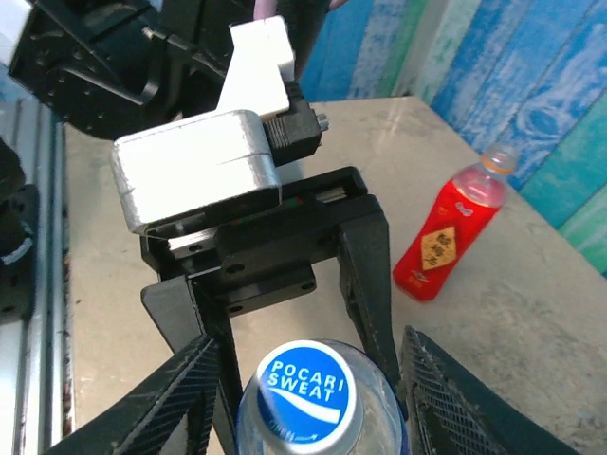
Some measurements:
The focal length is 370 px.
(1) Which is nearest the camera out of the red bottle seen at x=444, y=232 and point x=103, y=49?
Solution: Measured from the camera, the closer of the red bottle seen at x=444, y=232 and point x=103, y=49 is point x=103, y=49.
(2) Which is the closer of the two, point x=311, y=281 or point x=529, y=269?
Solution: Checking point x=311, y=281 against point x=529, y=269, the one with less depth is point x=311, y=281.
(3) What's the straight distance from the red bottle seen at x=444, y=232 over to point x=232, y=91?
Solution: The red bottle seen at x=444, y=232 and point x=232, y=91 sit about 33.0 cm from each other.
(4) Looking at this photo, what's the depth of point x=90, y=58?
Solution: Point x=90, y=58 is at a depth of 18.4 cm.
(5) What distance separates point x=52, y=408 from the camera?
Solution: The distance between the lens and point x=52, y=408 is 33.6 cm.
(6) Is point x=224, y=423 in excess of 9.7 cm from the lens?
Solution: yes
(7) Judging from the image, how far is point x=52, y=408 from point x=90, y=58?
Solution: The distance from point x=52, y=408 to point x=90, y=58 is 31.8 cm.
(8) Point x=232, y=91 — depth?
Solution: The distance between the camera and point x=232, y=91 comes out to 11.0 cm.
